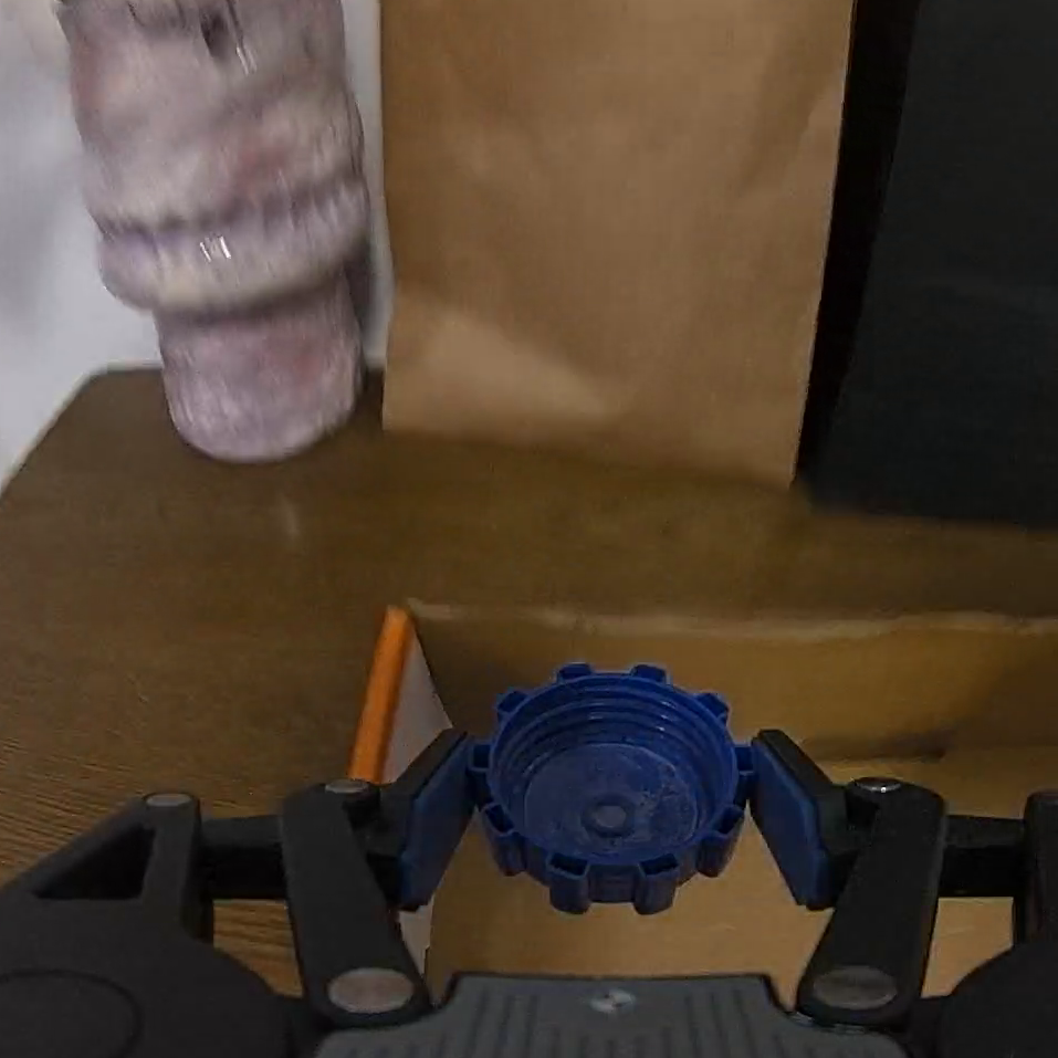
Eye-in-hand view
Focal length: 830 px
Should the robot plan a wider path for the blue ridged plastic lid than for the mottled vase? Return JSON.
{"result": "no"}
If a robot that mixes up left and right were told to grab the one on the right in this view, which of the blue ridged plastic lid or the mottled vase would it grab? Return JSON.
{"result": "the mottled vase"}
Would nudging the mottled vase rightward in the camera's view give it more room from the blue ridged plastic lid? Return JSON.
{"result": "no"}
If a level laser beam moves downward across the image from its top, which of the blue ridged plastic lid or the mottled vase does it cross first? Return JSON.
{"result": "the mottled vase"}
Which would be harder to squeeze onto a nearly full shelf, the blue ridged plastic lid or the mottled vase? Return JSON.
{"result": "the mottled vase"}
